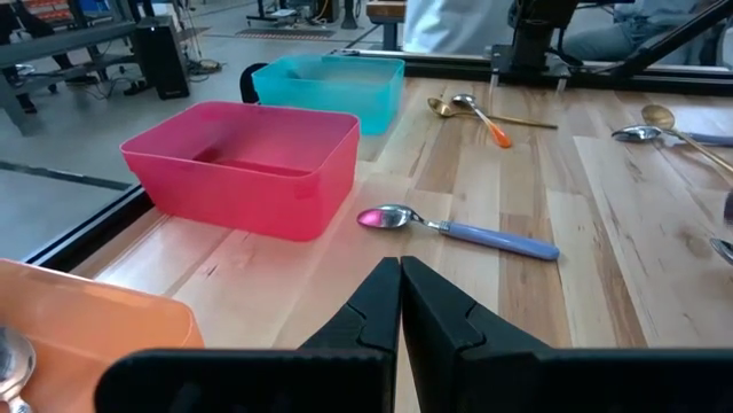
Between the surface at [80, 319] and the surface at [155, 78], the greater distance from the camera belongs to the surface at [155, 78].
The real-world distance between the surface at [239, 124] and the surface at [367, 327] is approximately 37.9cm.
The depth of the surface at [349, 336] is 6.1cm.
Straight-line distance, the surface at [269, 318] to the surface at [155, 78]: 356.6cm.
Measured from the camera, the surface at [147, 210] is 34.7cm away.
